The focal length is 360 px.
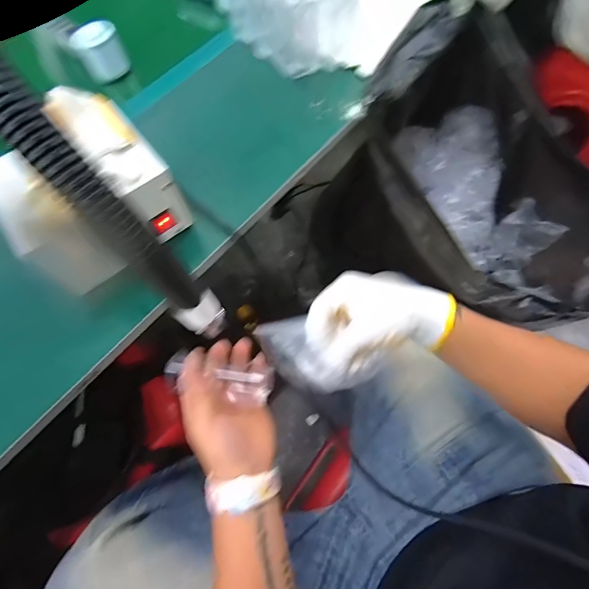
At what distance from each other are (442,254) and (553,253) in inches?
11.57

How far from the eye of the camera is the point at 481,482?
42.2cm

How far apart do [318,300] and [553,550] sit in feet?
0.859

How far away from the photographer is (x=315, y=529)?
45.1cm

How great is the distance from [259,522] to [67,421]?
1.321 ft

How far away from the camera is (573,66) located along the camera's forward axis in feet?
3.372

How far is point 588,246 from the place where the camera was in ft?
2.153

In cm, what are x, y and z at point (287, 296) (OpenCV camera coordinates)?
(-2.4, 0.7, 119.7)

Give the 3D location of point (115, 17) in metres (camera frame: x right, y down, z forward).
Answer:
(-0.558, -0.863, 1.125)

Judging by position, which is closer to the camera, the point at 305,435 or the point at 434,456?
the point at 434,456

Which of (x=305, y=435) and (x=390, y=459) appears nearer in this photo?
(x=390, y=459)

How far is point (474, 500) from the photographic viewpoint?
1.335 ft

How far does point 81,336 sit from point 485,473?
2.852 feet

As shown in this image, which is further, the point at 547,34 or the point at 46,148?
the point at 547,34

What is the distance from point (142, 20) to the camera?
3.717 ft

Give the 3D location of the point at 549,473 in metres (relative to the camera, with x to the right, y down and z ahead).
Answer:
(0.317, 0.223, 0.449)

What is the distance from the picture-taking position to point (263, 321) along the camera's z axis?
1168 mm

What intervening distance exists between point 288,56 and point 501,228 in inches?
21.21

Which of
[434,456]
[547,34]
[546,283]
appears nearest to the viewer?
[434,456]

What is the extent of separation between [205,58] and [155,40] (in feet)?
2.790

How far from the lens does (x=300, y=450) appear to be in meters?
1.053

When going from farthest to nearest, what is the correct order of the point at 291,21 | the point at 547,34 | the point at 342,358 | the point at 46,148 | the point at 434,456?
1. the point at 547,34
2. the point at 291,21
3. the point at 434,456
4. the point at 342,358
5. the point at 46,148

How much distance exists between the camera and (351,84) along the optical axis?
22.32 inches
